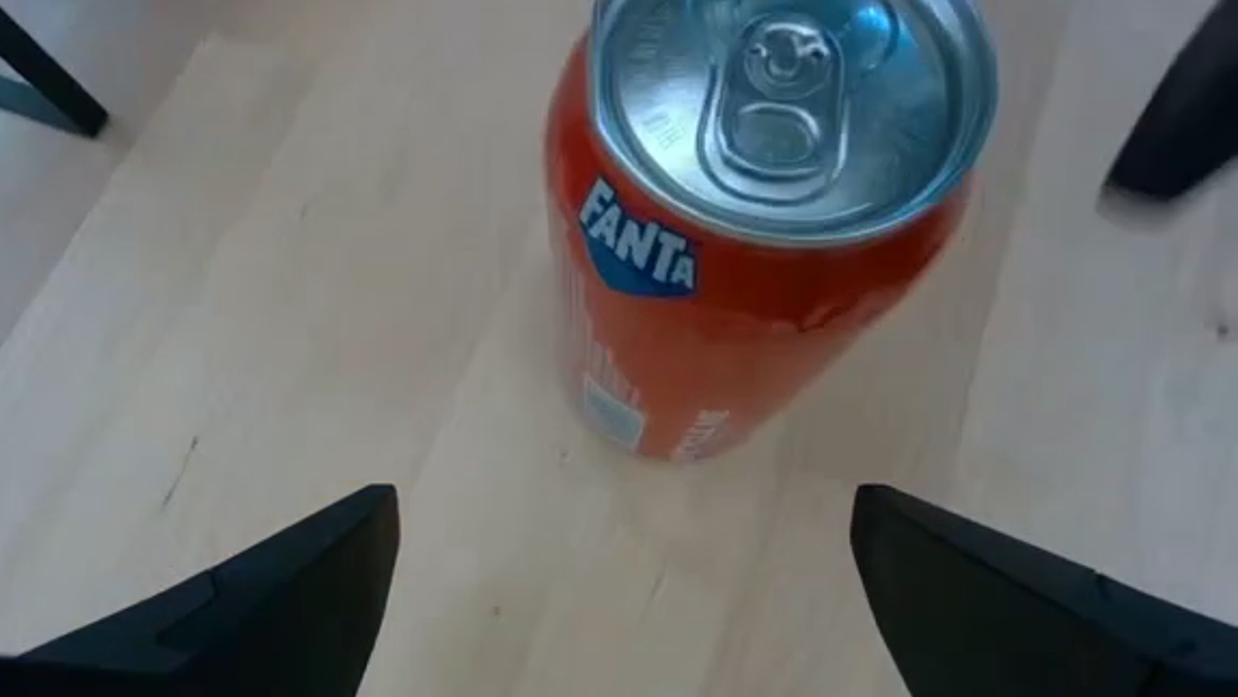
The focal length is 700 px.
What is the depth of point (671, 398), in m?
0.139
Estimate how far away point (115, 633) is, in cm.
6.2
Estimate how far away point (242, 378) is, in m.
0.212
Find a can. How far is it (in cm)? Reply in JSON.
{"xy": [771, 121], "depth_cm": 9.2}
